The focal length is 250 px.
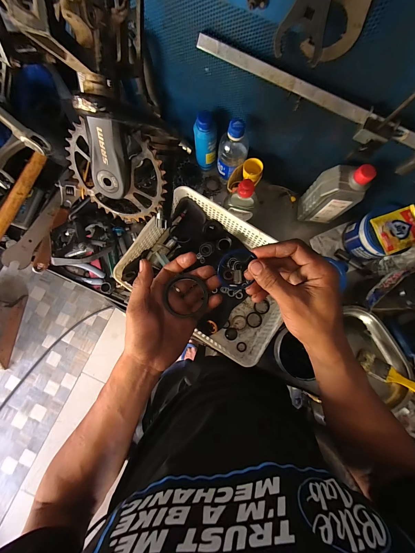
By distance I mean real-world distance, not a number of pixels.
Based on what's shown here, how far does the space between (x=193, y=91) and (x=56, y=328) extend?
136.1 cm

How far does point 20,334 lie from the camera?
1.34 metres

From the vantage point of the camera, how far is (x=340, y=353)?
269mm

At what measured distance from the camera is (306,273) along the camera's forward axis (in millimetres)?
271

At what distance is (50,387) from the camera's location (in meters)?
1.30

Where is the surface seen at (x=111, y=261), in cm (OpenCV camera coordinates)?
(-21.0, -3.4, 54.4)

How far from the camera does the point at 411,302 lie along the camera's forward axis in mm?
437

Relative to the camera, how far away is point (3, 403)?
1.28 metres

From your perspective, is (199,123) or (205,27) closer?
(205,27)

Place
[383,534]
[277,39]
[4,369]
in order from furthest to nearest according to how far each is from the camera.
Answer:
[4,369] → [277,39] → [383,534]

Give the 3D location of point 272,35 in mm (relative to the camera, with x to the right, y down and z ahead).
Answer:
(87, -322, 332)

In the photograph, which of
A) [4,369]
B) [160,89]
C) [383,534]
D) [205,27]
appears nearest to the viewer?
[383,534]

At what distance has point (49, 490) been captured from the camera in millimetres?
304

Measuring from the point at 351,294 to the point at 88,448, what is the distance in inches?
23.18

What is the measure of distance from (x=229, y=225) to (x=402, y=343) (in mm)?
452

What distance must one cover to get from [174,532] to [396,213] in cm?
61.1

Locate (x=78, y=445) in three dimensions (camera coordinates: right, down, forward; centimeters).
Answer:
(-16.2, 21.4, 31.3)

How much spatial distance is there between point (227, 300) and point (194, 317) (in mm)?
217

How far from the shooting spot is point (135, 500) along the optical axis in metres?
0.23

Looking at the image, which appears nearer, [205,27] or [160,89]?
[205,27]

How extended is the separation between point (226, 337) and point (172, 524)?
1.175 feet

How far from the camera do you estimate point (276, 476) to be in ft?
0.72

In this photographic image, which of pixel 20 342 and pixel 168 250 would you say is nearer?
pixel 168 250
